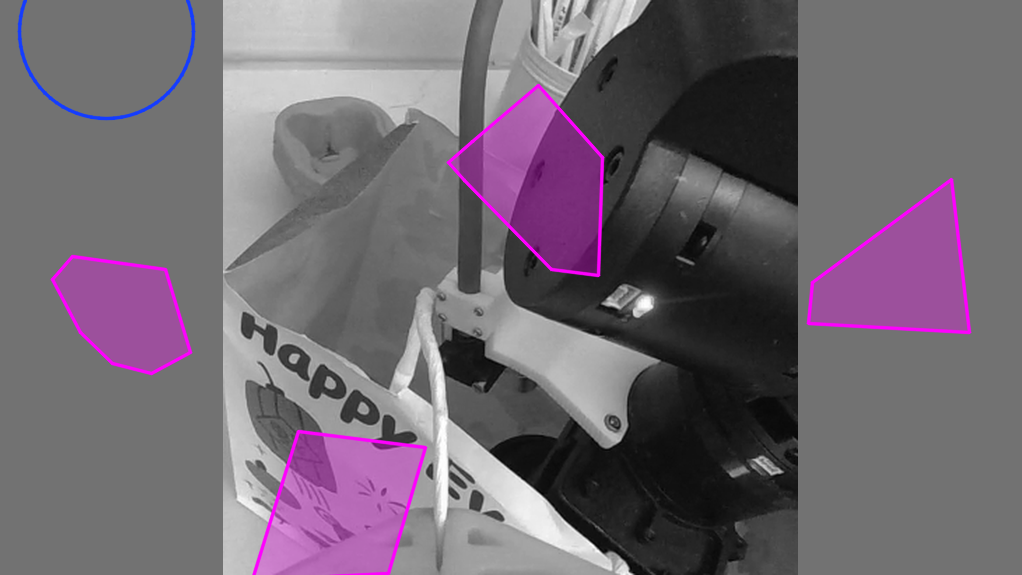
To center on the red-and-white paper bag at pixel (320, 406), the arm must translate left.
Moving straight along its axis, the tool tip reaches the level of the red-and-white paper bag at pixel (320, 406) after 0.077 m.
